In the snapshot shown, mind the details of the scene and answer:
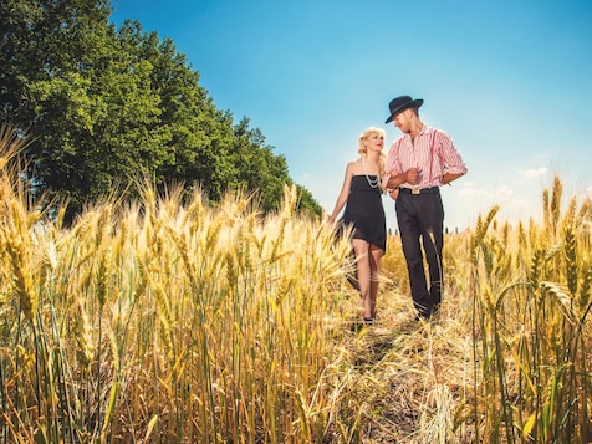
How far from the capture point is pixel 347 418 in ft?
7.25

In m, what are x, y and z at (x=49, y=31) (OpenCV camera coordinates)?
(-8.26, -6.40, 15.33)

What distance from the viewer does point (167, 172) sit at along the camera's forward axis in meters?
22.9

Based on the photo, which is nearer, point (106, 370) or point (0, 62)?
point (106, 370)

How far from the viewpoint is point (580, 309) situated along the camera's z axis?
1.21m

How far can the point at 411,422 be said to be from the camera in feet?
8.04

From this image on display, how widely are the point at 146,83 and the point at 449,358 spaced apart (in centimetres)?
2033

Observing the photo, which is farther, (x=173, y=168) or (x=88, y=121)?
(x=173, y=168)

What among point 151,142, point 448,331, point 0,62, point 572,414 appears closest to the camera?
point 572,414

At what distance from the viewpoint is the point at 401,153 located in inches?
182

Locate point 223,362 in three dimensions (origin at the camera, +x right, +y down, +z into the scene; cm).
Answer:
(-32, 62, 199)

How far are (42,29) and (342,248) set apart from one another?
1604 centimetres

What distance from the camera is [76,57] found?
15994 mm

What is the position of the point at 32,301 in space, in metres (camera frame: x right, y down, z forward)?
(-0.64, 0.19, 1.13)

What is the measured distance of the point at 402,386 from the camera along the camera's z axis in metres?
2.76

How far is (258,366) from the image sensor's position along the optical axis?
215 cm

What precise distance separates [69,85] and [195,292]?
50.3 feet

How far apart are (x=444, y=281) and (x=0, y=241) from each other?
223 inches

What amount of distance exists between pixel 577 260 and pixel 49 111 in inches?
630

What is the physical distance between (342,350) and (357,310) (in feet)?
9.74

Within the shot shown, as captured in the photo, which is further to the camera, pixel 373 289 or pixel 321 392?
pixel 373 289

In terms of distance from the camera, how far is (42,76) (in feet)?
47.6

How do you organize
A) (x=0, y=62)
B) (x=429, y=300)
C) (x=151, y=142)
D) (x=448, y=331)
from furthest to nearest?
(x=151, y=142)
(x=0, y=62)
(x=429, y=300)
(x=448, y=331)
